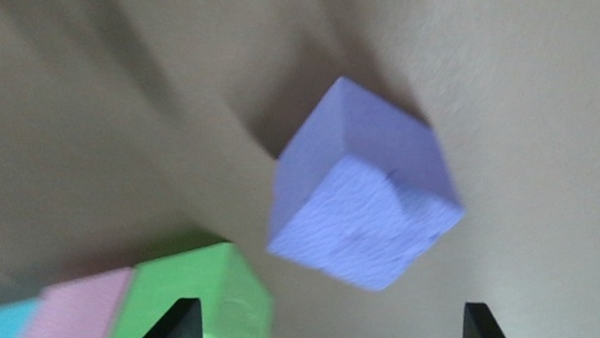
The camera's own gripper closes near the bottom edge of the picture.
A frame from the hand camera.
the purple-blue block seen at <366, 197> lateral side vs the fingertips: right
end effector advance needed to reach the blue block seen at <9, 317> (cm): 10
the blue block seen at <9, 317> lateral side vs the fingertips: left
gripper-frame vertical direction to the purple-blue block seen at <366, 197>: up
